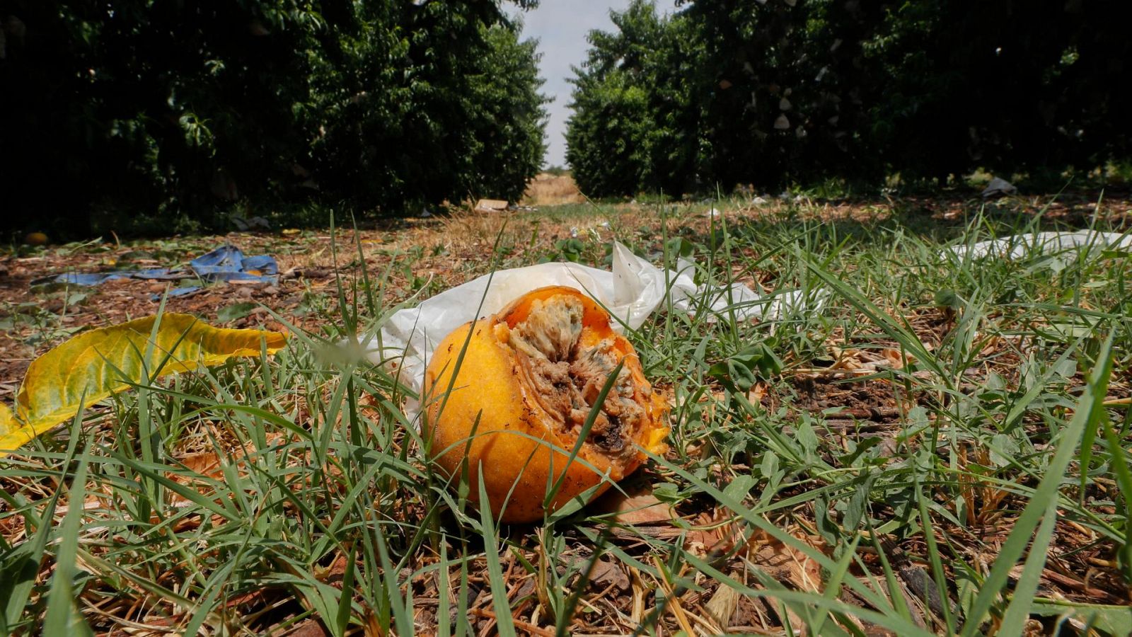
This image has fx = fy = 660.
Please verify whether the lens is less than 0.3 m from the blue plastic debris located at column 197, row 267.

No.

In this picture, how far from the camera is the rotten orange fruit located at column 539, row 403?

Around 0.193 m.

